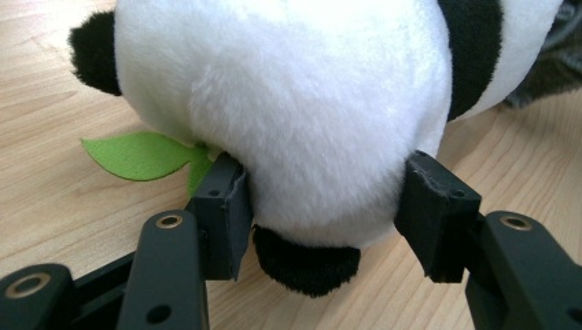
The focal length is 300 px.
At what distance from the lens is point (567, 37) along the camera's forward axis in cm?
21.4

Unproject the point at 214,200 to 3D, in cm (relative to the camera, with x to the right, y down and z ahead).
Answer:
(-1.8, 0.8, 7.2)

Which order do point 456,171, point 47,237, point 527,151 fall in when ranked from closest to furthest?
point 47,237 < point 456,171 < point 527,151

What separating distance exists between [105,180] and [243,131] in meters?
0.10

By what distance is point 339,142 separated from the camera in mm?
80

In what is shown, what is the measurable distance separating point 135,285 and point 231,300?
83 mm

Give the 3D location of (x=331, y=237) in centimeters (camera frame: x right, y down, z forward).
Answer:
(1.2, 2.2, 9.0)

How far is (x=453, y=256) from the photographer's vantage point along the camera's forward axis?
7.4cm

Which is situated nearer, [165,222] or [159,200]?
[165,222]

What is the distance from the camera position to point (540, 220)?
0.21m

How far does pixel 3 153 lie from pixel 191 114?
111 millimetres

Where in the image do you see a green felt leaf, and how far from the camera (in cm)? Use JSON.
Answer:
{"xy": [142, 156], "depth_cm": 15.0}

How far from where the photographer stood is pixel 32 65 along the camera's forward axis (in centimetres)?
16.4

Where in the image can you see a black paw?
[306,264]

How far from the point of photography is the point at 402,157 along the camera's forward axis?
0.09m

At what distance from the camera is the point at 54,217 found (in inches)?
4.96

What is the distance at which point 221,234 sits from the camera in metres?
0.07

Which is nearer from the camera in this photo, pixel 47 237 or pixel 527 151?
pixel 47 237

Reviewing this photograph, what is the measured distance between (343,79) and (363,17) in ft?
0.06
